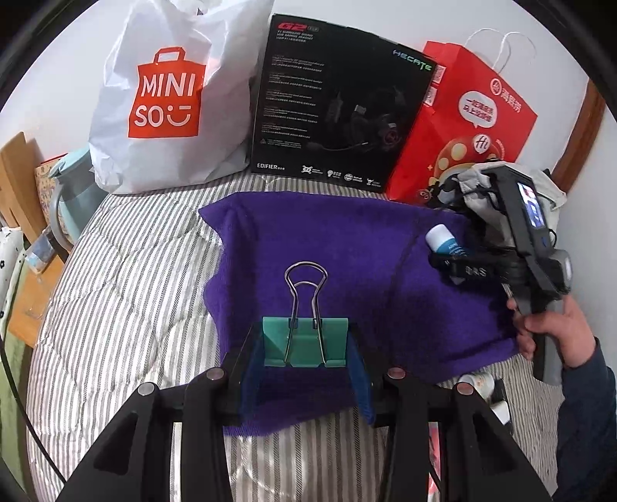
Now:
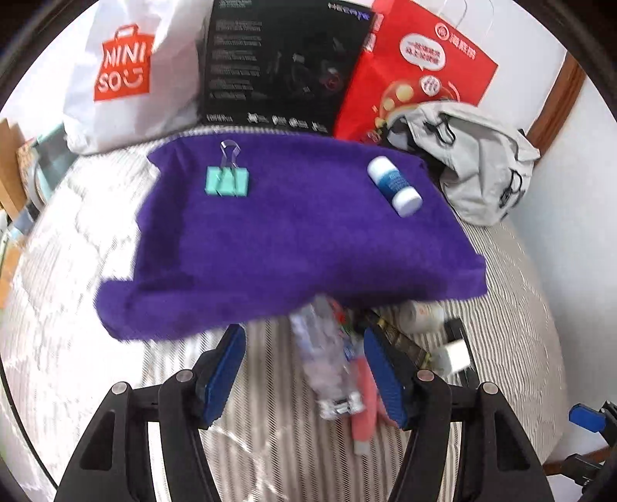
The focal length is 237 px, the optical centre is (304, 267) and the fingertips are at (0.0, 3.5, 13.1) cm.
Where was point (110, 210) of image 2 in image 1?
[158, 273]
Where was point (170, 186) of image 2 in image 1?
[235, 254]
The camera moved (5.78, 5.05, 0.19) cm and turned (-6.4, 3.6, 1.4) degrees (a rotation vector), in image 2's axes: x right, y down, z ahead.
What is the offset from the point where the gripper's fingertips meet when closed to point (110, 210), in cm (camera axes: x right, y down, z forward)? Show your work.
In image 1: (158, 273)
Lens distortion: too large to triangulate
Depth by eye ≈ 19.1 cm
Right of the camera ≈ -21.5 cm
Down from the camera ≈ -6.4 cm
From the fingertips = (right, down, depth) - fingertips = (-21.5, -6.4, 19.1) - (0.0, 3.5, 13.1) = (-21.5, -9.9, 6.0) cm
Is that point where the fingertips would close? no
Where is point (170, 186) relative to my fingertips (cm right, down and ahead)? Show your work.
In image 1: (235, 254)
Lens distortion: too large to triangulate
Depth by eye ≈ 18.9 cm
Right of the camera ≈ -12.8 cm
Down from the camera ≈ -7.7 cm
From the fingertips = (right, down, depth) - fingertips = (-12.8, -7.7, 18.9) - (0.0, 3.5, 13.1) = (-12.8, -11.2, 5.8) cm
Is that point where the fingertips would close? no
